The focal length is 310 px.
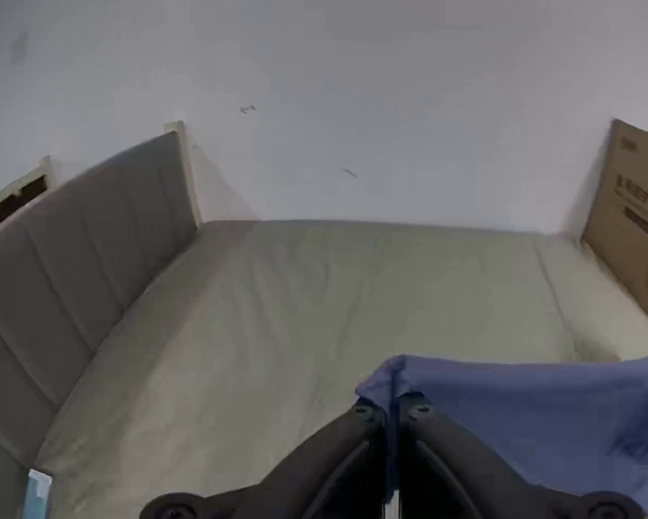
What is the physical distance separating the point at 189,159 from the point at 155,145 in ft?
0.649

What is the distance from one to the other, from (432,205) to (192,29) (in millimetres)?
1019

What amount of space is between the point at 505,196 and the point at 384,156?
0.446 meters

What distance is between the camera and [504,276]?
0.739 metres

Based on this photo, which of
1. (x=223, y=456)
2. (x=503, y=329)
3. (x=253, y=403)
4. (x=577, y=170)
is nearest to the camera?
(x=223, y=456)

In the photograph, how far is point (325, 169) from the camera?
0.979 meters

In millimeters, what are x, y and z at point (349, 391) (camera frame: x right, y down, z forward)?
(38, 228, 500)

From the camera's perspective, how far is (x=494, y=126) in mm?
800

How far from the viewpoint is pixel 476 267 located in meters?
0.787

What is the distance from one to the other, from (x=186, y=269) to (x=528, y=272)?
1.002 metres

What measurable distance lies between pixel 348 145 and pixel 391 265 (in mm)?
406

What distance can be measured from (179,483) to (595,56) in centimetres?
150.1

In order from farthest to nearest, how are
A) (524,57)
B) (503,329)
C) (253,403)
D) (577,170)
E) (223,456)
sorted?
(577,170) → (524,57) → (503,329) → (253,403) → (223,456)

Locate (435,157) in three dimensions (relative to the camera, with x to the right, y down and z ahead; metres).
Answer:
(0.343, -0.331, 0.893)

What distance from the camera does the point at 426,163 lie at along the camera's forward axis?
910 millimetres

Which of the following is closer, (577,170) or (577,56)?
(577,56)

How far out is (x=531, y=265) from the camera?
0.781 metres

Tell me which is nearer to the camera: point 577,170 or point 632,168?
point 632,168

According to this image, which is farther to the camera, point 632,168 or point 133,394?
point 632,168

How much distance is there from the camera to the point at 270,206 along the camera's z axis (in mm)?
1081

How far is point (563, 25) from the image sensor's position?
1.818ft

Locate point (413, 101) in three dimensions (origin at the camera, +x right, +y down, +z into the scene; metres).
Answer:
(0.248, -0.478, 0.815)

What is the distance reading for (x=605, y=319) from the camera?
0.548 meters
